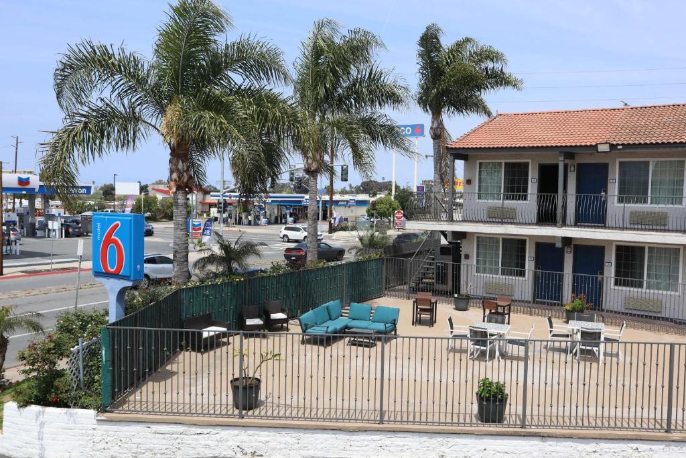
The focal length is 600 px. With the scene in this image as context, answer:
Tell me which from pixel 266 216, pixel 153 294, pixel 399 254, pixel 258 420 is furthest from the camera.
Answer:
pixel 266 216

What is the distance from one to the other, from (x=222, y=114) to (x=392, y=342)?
6891 millimetres

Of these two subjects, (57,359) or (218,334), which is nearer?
(57,359)

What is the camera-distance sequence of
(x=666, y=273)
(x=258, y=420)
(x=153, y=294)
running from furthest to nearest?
(x=666, y=273), (x=153, y=294), (x=258, y=420)

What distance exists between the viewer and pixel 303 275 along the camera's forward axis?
57.1 ft

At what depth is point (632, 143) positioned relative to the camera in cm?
1881

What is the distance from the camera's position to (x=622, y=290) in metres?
19.7

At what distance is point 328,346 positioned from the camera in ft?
46.3

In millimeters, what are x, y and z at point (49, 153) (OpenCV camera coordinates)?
(-6313, -1631, 12992)

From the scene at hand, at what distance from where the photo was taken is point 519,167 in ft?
71.8

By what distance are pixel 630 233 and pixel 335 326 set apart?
10.2 meters

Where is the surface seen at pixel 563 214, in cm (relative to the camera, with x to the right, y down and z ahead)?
(767, -49, 2095)

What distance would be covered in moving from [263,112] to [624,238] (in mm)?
11759

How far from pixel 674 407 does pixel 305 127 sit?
10.1 m

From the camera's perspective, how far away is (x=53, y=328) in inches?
672

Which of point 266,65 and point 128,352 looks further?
point 266,65

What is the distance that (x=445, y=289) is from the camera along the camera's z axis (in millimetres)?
22391

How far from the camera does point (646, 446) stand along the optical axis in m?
8.95

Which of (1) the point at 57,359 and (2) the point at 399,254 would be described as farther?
(2) the point at 399,254

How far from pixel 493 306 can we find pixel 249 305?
692cm

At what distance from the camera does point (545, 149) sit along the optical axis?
66.4ft

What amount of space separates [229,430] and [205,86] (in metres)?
9.25

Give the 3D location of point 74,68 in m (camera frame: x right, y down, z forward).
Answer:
(-6.21, -3.70, 13.95)
